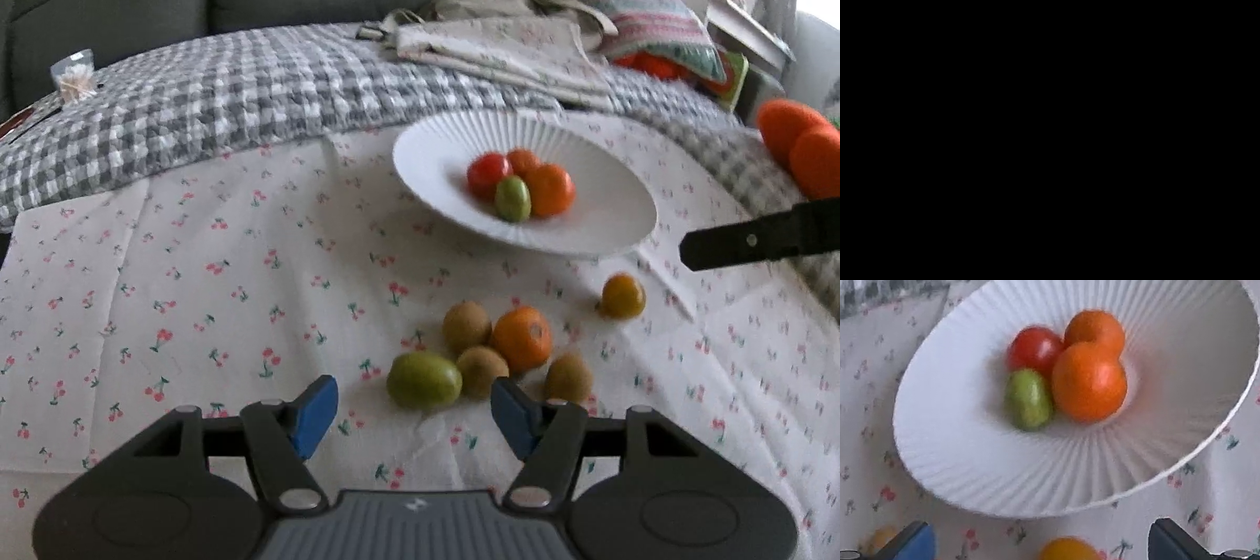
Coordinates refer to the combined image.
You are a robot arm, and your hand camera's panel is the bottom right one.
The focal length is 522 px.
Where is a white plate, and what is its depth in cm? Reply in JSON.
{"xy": [1181, 453], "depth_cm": 21.0}
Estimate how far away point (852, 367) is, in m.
0.431
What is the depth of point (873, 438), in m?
0.353
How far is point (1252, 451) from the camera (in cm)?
23.9
